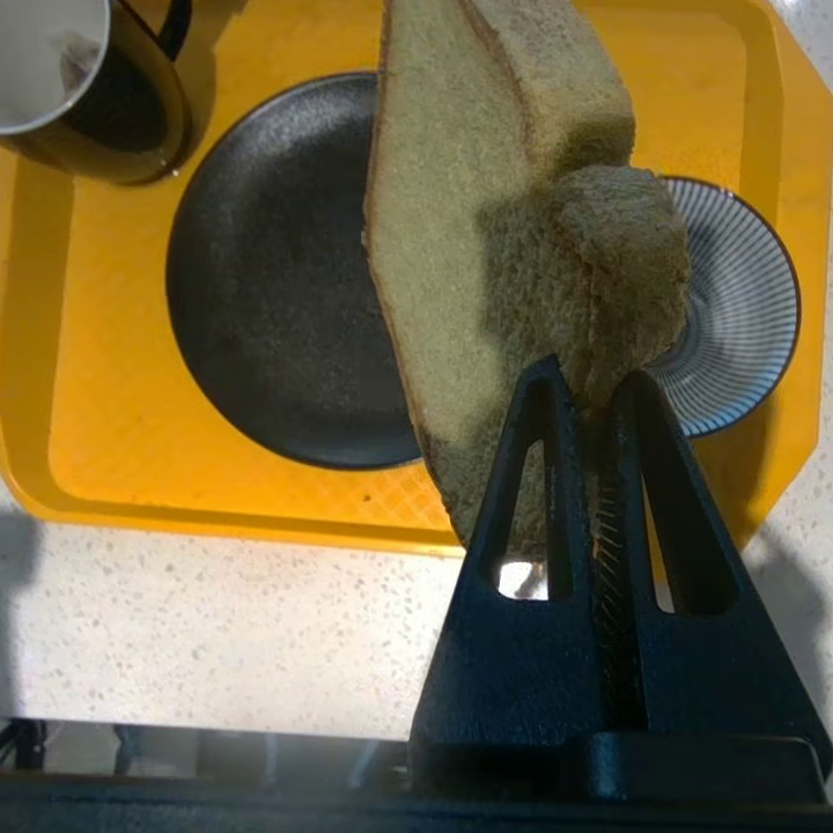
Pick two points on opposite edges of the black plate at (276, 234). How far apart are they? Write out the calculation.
Real size ≈ 18.4 cm
Opposite edges: (262, 106), (303, 461)
Apparent size = √((303 − 262)² + (461 − 106)²) = 357 px
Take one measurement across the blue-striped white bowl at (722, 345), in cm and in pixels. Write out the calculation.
Real size ≈ 10.3 cm
Opposite edges: (715, 430), (737, 197)
Apparent size = √((737 − 715)² + (430 − 197)²) = 234 px
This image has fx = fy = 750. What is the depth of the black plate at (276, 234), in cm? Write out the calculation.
Depth = focal length × real size ÷ apparent size = 750 × 18.4 ÷ 357 = 38.7 cm
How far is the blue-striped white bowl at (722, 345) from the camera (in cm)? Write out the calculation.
Depth = focal length × real size ÷ apparent size = 750 × 10.3 ÷ 234 = 33.0 cm
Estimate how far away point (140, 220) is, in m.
0.403
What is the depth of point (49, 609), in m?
0.397
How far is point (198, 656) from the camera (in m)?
0.391
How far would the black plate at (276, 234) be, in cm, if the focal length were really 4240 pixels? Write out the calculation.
Depth = focal length × real size ÷ apparent size = 4240 × 18.4 ÷ 357 = 218.5 cm
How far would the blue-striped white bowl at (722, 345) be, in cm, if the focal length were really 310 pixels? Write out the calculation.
Depth = focal length × real size ÷ apparent size = 310 × 10.3 ÷ 234 = 13.6 cm
